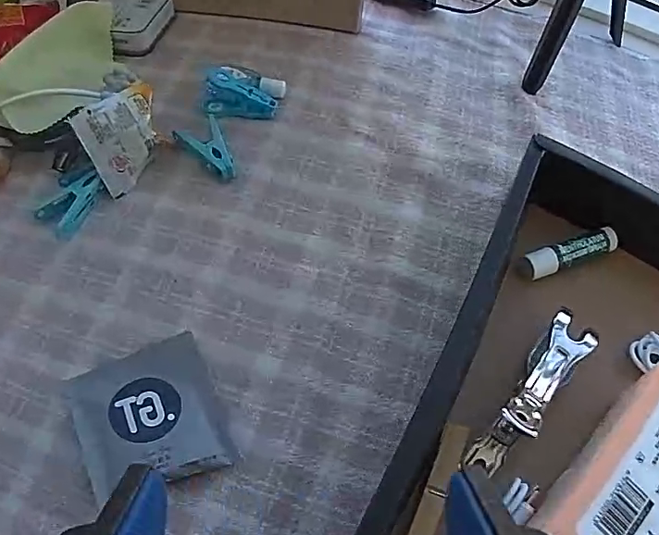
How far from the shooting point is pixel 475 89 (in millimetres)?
416

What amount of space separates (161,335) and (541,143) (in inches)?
9.70

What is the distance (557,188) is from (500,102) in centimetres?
11.1

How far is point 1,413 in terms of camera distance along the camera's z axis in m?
0.27

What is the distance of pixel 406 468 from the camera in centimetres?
22.0

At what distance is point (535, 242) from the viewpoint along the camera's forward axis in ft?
1.10

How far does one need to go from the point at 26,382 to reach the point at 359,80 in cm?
30.9

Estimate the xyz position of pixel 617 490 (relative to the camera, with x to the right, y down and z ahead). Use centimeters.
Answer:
(12.7, 9.3, 21.0)

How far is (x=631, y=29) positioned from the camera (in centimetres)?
48.5

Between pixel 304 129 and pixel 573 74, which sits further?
pixel 573 74

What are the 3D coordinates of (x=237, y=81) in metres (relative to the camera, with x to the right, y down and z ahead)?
(-0.062, -0.128, 0.374)

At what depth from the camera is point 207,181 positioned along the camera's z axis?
354mm

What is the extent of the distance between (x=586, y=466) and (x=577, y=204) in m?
0.17

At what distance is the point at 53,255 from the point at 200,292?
100 mm

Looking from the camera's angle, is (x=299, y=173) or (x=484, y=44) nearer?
(x=299, y=173)

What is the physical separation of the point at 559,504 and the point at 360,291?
0.16 metres

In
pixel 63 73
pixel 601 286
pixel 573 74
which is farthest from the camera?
pixel 573 74

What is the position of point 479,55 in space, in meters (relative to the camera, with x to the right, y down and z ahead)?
(0.125, -0.179, 0.441)

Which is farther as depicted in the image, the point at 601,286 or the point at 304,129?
the point at 304,129

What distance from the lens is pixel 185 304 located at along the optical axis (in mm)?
307

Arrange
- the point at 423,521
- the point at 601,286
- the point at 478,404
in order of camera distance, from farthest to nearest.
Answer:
the point at 601,286 → the point at 478,404 → the point at 423,521

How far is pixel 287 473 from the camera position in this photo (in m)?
0.26

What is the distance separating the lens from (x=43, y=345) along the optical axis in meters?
0.29
